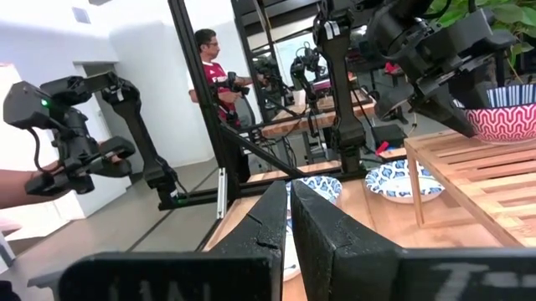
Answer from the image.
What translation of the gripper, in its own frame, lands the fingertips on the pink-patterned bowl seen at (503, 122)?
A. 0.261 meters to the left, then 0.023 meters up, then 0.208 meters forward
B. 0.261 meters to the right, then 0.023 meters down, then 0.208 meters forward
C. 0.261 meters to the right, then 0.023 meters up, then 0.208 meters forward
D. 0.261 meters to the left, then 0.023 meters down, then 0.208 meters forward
B.

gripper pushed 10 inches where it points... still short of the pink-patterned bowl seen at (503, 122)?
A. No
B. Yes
A.

